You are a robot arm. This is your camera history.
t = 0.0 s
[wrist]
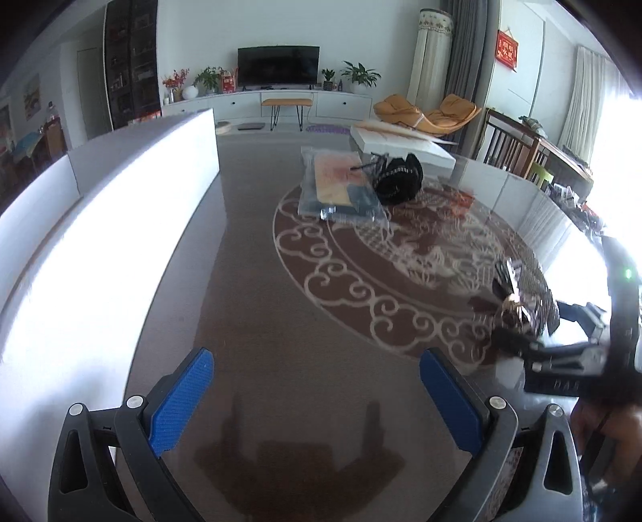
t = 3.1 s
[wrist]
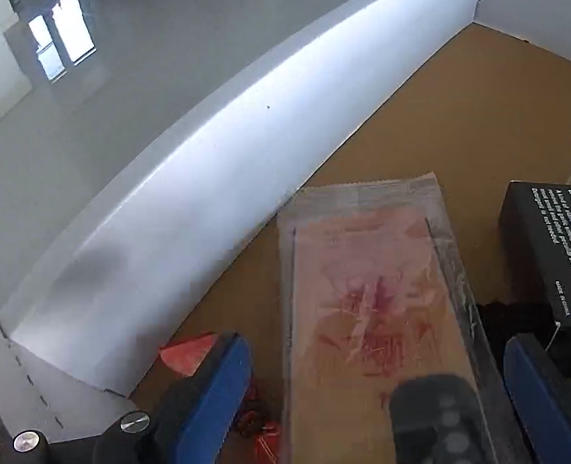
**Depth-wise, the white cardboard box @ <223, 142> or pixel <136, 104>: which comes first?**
It looks like the white cardboard box @ <223, 142> is nearer.

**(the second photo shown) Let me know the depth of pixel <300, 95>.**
Approximately 22.8 centimetres.

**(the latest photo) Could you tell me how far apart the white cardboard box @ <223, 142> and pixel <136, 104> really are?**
They're about 138.0 centimetres apart.

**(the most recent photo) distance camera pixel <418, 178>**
Pixel <418, 178> sits about 25.6 centimetres away.

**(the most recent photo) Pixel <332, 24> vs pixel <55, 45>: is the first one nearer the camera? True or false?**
True.

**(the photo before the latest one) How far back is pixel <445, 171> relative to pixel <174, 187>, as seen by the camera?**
20.9 centimetres farther.

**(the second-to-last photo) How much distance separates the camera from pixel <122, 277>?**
Estimated at 13.1 centimetres.

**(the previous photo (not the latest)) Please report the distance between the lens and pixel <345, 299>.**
18.7 centimetres from the camera.

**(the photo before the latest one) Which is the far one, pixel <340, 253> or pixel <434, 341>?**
Pixel <340, 253> is the farther one.

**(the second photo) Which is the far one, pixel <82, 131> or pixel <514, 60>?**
Pixel <82, 131> is further.

